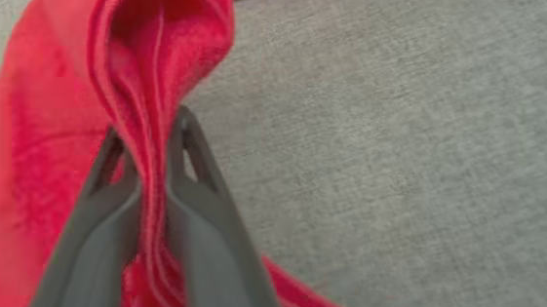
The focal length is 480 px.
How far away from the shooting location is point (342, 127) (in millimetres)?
159

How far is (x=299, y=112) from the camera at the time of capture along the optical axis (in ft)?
0.535

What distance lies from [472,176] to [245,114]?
0.065 m

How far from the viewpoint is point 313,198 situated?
0.513 feet

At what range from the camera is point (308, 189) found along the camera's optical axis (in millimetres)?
157

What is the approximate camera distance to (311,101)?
0.163 meters

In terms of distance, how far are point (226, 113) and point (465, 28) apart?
7.6 centimetres

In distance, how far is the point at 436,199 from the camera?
151 mm

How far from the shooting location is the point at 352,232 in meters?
0.152

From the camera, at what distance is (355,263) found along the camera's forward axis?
150 millimetres

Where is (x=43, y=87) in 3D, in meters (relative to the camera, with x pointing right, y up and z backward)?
(-0.056, 0.016, -0.110)

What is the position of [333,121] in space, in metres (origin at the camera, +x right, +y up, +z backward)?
(0.018, 0.010, -0.161)

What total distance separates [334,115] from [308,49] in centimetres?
2.5

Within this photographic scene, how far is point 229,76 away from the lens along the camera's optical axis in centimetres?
17.0

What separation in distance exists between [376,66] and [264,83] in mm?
35

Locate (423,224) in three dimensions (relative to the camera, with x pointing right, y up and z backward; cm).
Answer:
(3.9, -1.8, -15.0)

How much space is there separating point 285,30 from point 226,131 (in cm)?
4.1
